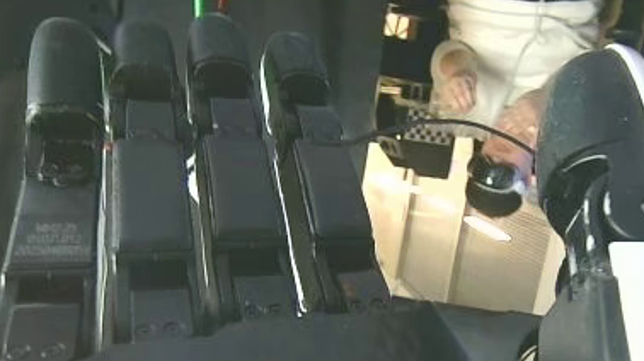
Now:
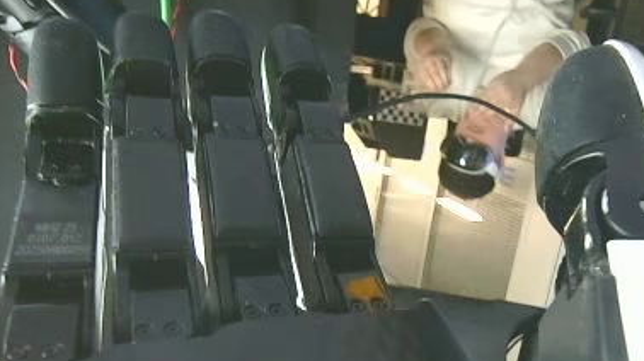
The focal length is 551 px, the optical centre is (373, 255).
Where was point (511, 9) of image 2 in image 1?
[536, 31]
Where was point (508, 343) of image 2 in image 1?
[521, 353]
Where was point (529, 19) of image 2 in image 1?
[553, 40]
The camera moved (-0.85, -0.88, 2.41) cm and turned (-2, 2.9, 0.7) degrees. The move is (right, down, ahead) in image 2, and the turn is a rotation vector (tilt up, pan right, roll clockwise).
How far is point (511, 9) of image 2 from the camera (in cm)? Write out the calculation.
Same point in image 1: (536, 31)
Lens distortion: small
With the camera's turn undone = (536, 31) rotated by (2, -2.9, -0.7) degrees = (505, 10)
Shift in x = 505 − 511 = -6 px, too small to triangulate
Estimated depth ≈ 140.3 cm
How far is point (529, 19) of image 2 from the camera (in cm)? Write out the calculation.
Same point in image 1: (553, 40)
Lens distortion: small
With the camera's turn undone = (553, 40) rotated by (2, -2.9, -0.7) degrees = (522, 19)
Shift in x = 522 − 529 = -7 px, too small to triangulate
Estimated depth ≈ 144.0 cm
